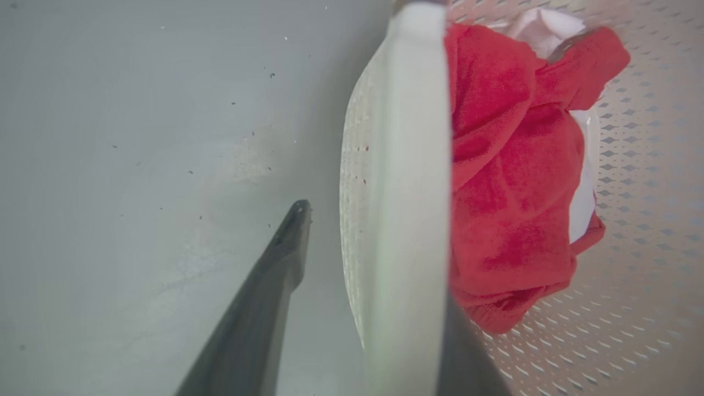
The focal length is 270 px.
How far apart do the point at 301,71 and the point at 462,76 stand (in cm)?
11.8

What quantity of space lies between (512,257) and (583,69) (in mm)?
134

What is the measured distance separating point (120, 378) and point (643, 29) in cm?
45.5

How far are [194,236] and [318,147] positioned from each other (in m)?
0.12

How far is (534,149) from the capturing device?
0.17 metres

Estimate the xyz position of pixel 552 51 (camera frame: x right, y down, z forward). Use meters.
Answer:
(0.136, -0.093, 0.175)

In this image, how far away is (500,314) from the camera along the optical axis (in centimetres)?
20.0

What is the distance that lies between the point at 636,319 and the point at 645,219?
9.5cm

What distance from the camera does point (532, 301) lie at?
0.20m

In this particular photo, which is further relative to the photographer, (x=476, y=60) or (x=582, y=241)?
(x=582, y=241)

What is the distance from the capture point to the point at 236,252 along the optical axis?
21.1cm

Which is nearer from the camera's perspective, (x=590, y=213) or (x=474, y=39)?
(x=474, y=39)

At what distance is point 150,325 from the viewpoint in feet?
0.67

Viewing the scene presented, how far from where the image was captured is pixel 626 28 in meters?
0.16

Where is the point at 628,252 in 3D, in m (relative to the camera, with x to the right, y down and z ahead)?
(0.256, 0.057, 0.235)

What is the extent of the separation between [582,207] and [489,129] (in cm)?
14.5

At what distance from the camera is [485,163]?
0.17m

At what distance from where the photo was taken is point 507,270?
0.605 feet

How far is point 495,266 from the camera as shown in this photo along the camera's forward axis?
0.18m

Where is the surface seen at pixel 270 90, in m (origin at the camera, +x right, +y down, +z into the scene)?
(-0.061, -0.077, 0.208)
